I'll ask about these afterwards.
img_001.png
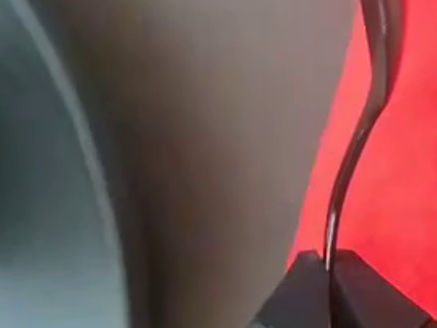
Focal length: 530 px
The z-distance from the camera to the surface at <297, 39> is 142 mm.
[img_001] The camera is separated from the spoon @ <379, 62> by 128 mm.
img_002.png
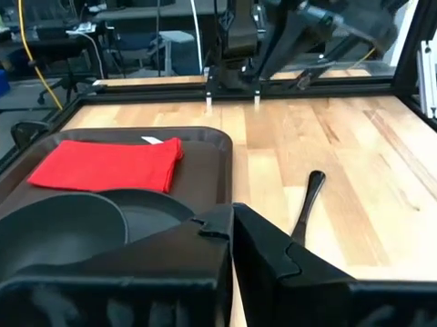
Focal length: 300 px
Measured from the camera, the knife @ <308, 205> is 389 mm away.
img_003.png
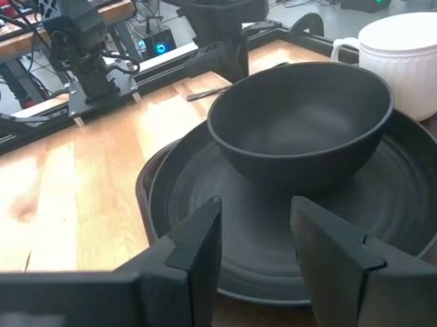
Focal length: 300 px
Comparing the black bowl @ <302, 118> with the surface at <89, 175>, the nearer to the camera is the black bowl @ <302, 118>.
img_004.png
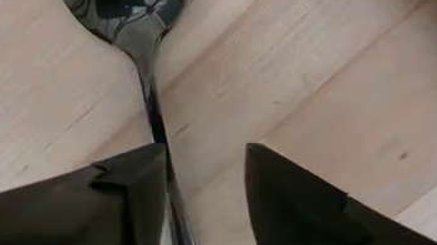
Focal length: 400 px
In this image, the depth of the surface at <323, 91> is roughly 120 mm.
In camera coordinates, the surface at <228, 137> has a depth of 117 mm.
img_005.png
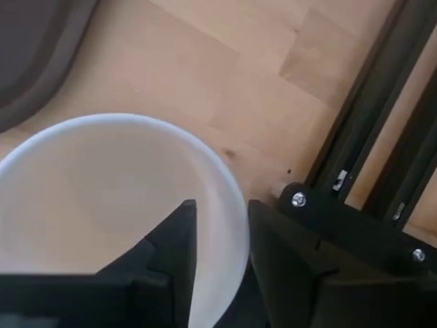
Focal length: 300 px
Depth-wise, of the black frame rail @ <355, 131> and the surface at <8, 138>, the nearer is the surface at <8, 138>.
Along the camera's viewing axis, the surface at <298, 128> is 201 mm out.
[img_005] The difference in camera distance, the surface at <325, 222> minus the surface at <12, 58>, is 49 mm.
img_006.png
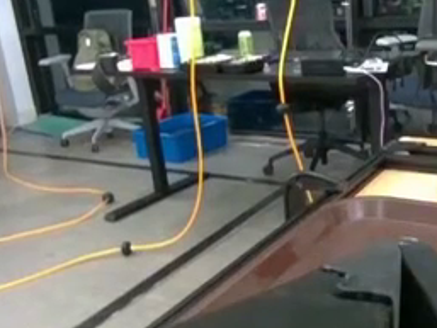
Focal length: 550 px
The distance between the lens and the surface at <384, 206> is 626 mm.
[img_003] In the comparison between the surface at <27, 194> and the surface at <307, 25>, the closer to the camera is the surface at <27, 194>.
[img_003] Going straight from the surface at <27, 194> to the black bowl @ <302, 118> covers 366 mm.
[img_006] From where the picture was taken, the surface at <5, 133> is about 4979 mm away.
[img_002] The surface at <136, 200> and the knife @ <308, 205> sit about 222 mm from each other.
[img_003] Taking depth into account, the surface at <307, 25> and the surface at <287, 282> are 501 mm apart.
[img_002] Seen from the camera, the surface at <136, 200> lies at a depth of 371 mm.
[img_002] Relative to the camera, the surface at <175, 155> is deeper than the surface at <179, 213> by 115 mm.
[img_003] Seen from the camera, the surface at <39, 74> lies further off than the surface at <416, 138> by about 1371 mm.
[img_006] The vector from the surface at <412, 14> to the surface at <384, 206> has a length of 3128 mm.
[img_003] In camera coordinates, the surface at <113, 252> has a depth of 285 mm.
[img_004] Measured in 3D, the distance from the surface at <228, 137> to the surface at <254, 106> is 11 mm.
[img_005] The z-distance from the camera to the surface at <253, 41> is 182 mm.
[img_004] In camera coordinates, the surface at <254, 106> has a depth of 117 mm.
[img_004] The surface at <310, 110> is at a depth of 120 mm.
